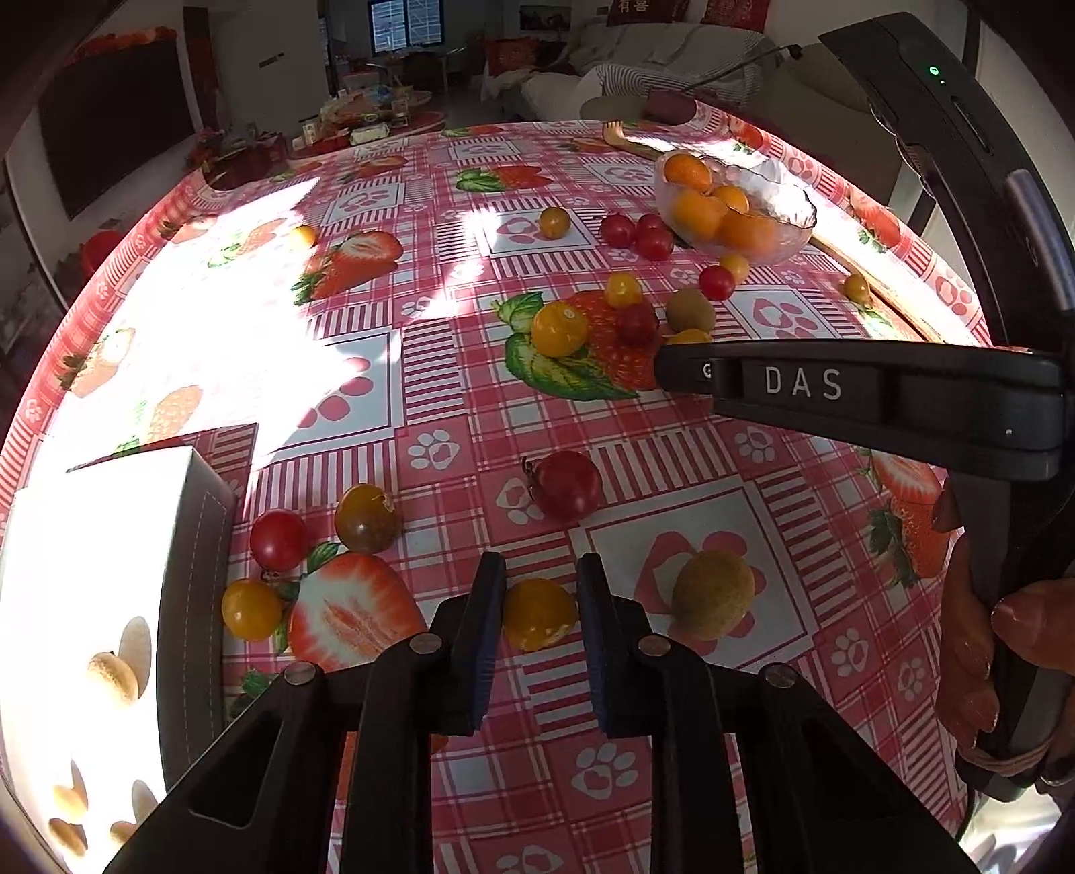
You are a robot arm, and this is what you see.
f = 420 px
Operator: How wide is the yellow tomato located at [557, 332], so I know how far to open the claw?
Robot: Probably around 25 mm.
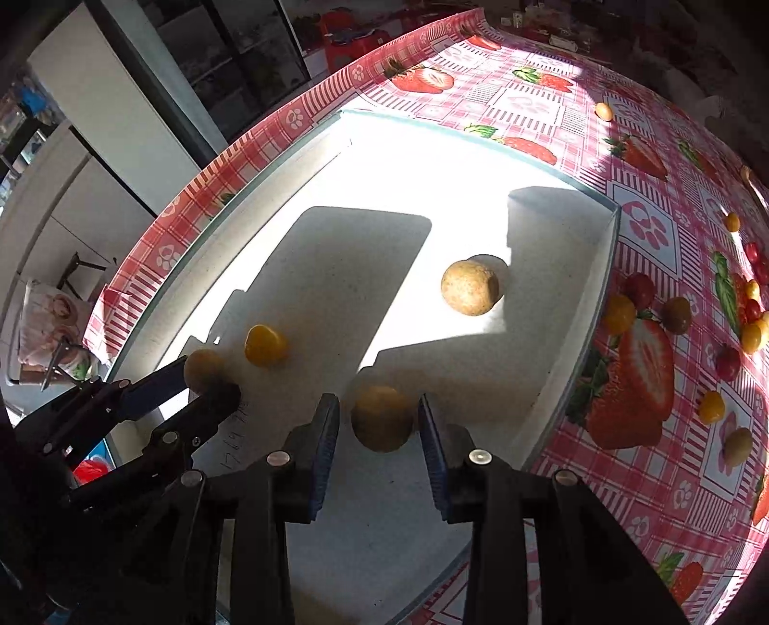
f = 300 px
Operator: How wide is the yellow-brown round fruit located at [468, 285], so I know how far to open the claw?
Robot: Probably around 26 mm.
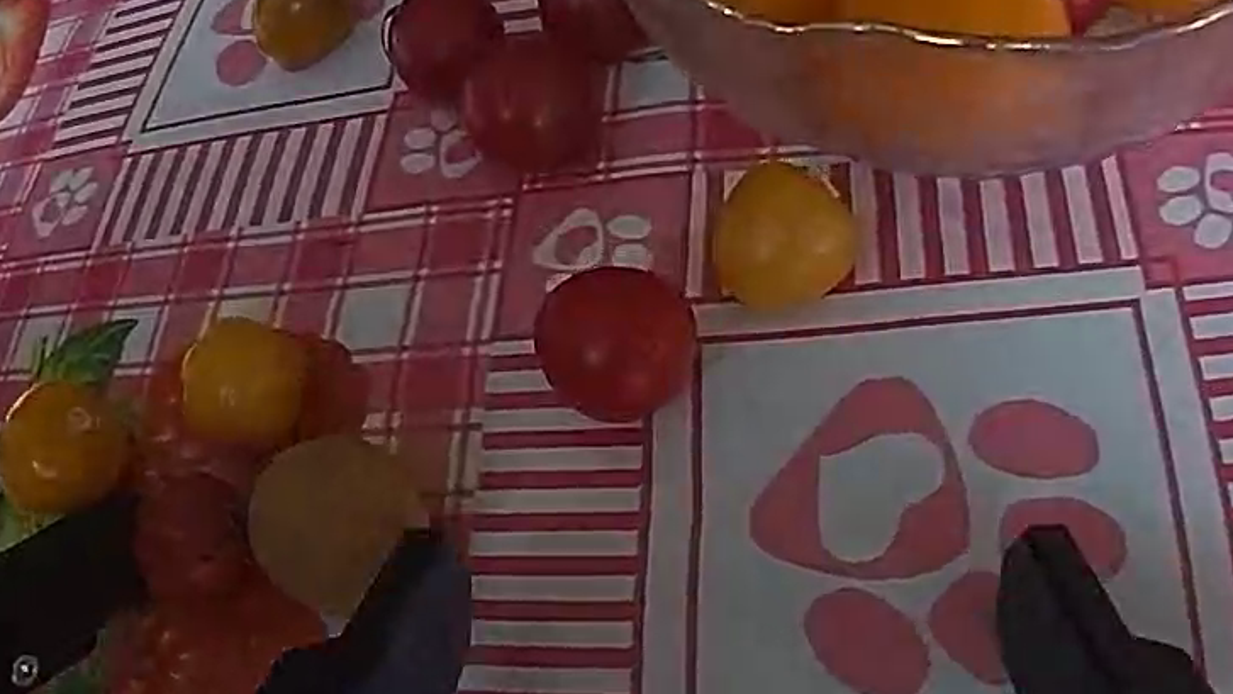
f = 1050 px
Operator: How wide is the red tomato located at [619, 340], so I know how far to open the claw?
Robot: Probably around 21 mm.
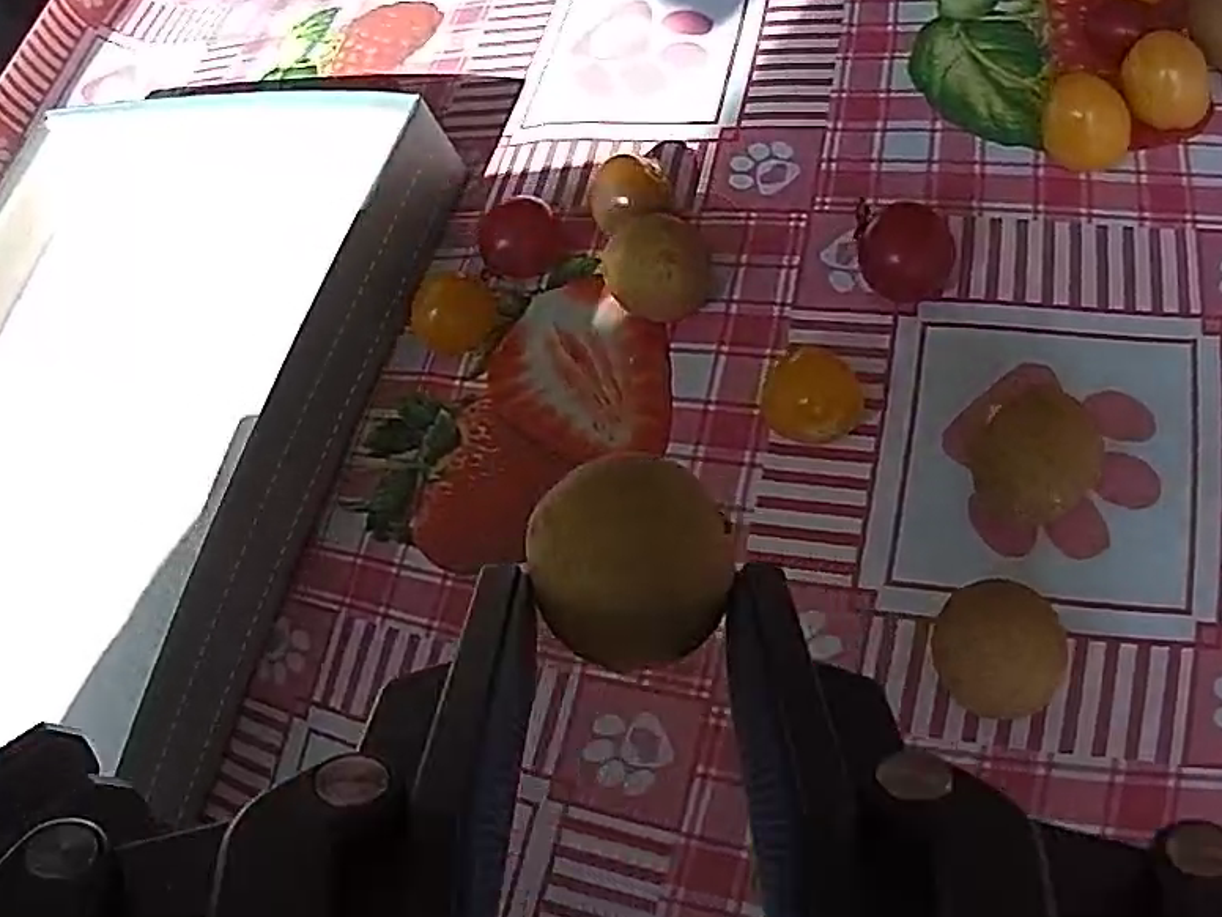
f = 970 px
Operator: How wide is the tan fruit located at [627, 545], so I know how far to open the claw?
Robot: Probably around 25 mm.
